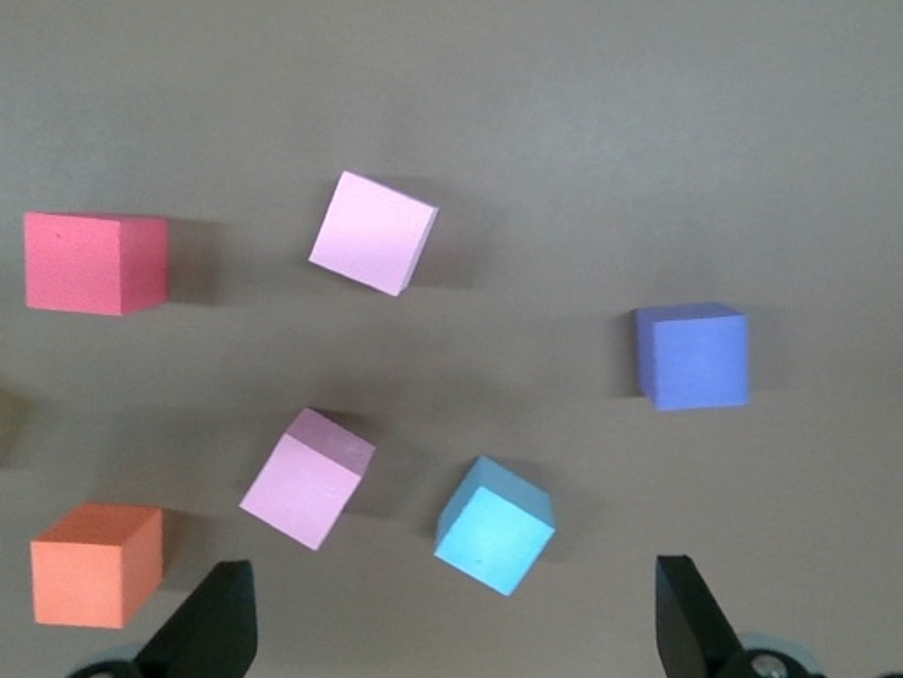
[request] Which way should the gripper move sideways to back away from the red block at 99,265, left or right, from the camera's view?
[reply] Right.
[request] Which side of the orange cube at 99,560 do I nudge, left or right, so it ends up farther from the middle of the image?
[reply] Right.
